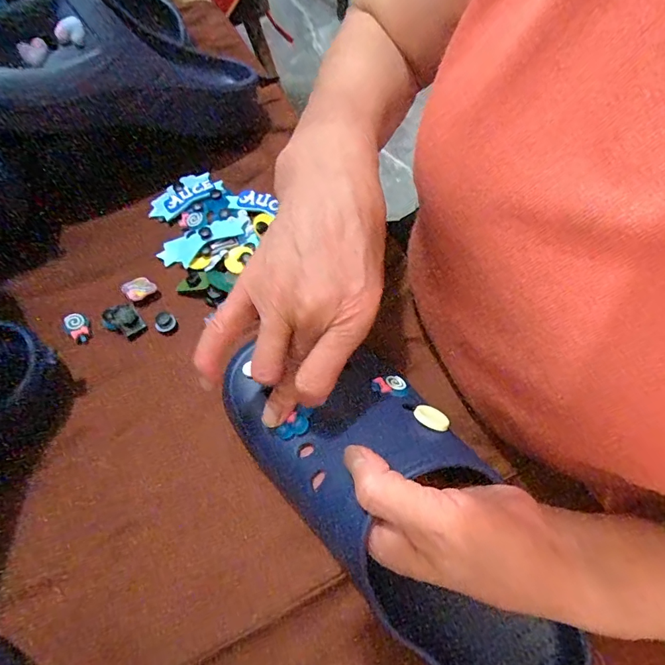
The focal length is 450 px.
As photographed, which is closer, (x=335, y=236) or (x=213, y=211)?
(x=335, y=236)

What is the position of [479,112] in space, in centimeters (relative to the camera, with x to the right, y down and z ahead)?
(6.7, -10.0, 20.3)

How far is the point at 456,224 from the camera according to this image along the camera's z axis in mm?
228

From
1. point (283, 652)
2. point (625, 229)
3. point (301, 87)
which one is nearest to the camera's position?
point (625, 229)

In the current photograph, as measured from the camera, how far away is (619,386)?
18.3 cm

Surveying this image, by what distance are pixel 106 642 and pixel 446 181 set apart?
0.328m

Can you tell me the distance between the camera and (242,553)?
0.291m

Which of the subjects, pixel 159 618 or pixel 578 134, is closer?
pixel 578 134

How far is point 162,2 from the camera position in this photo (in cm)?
41.9

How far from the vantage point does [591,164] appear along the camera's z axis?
0.577 feet

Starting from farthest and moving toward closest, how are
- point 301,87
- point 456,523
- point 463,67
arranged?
point 301,87
point 463,67
point 456,523

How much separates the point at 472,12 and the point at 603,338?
0.526 feet

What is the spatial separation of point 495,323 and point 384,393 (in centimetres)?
7.7

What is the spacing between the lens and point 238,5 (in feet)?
2.700

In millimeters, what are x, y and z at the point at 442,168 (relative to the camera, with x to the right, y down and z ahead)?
(56, -83, 225)

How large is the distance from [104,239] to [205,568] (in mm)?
283

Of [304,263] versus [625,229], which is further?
[304,263]

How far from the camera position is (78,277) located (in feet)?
1.256

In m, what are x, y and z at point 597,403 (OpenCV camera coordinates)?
(0.115, 0.031, 0.194)

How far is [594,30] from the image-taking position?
0.543ft

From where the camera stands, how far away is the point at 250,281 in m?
0.221

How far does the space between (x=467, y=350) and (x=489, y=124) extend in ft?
0.428

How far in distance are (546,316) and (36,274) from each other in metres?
0.387
